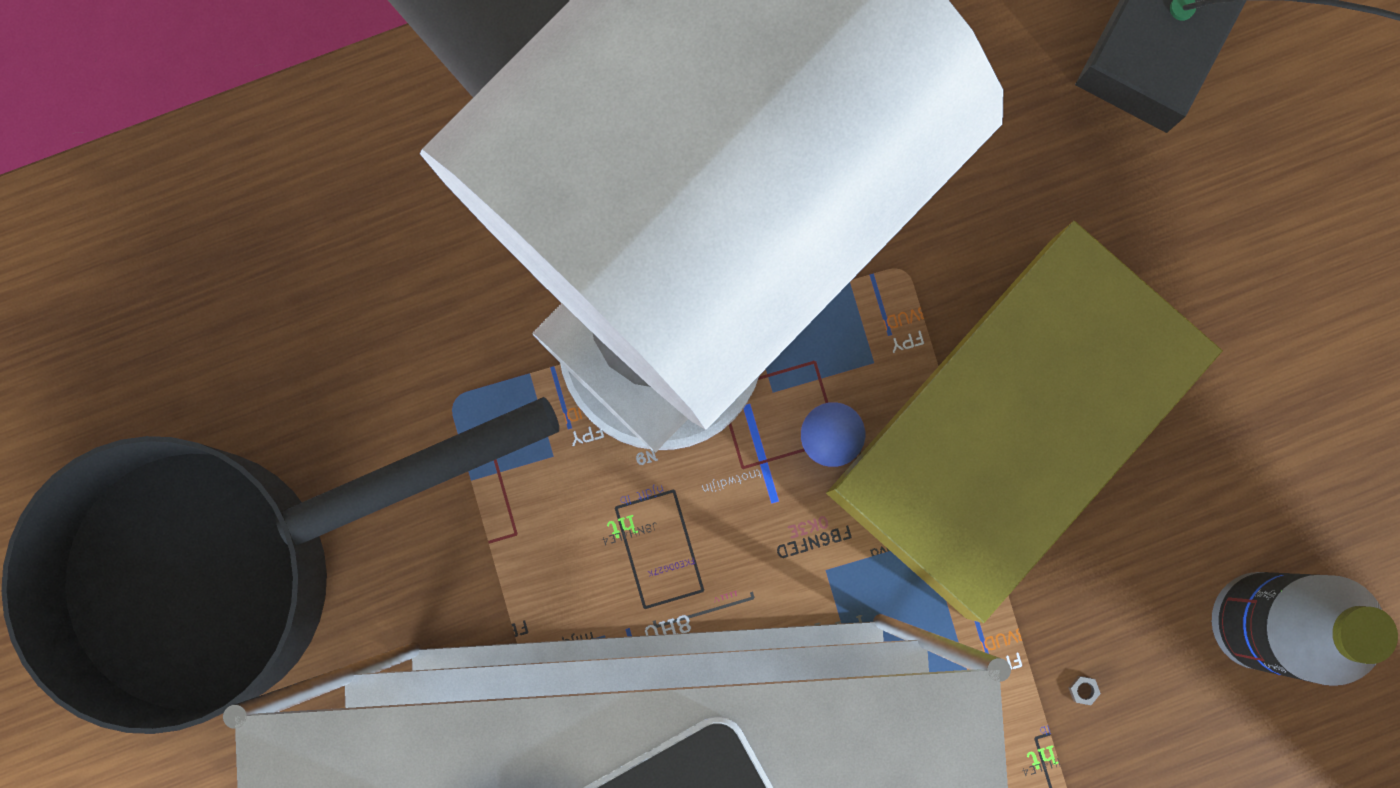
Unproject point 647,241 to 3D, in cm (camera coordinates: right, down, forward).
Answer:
(-1.1, -3.3, 39.6)

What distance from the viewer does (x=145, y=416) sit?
1150 millimetres

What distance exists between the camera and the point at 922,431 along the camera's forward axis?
3.532ft

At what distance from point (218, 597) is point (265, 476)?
0.311 ft

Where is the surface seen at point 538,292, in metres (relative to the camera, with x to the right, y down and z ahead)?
(-0.102, -0.064, 1.157)

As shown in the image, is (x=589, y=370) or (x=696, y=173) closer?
(x=696, y=173)

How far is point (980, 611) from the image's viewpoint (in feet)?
3.504

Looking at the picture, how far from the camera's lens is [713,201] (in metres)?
0.398

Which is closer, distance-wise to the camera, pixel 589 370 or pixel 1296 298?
pixel 589 370

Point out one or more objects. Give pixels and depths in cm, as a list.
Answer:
- nut [1093, 690]: 113.2 cm
- box [1024, 423]: 107.7 cm

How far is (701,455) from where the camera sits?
1.147 m

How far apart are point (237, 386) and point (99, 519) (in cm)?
11.8

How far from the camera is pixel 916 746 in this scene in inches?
27.27

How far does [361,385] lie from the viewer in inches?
45.34

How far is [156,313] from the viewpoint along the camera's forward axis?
1155mm

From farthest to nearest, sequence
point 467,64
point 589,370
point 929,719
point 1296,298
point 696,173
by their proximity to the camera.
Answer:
point 1296,298, point 589,370, point 929,719, point 467,64, point 696,173

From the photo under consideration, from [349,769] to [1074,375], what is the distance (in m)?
0.547

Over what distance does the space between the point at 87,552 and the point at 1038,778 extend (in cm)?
60.8
